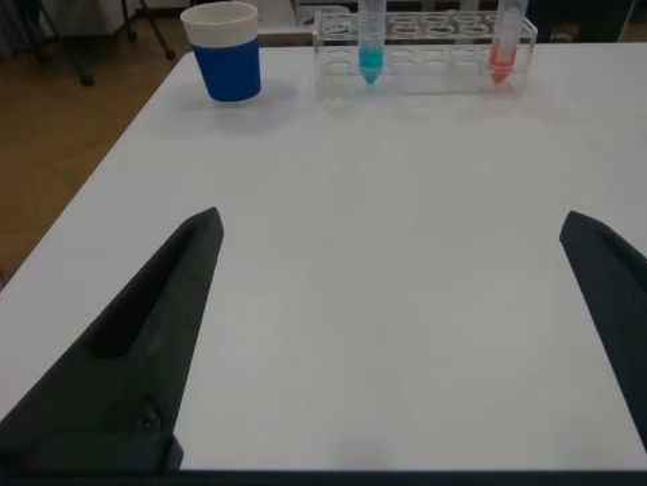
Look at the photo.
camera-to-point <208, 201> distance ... 37.4 centimeters
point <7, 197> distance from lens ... 165.9 centimeters
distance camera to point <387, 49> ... 57.2 centimeters
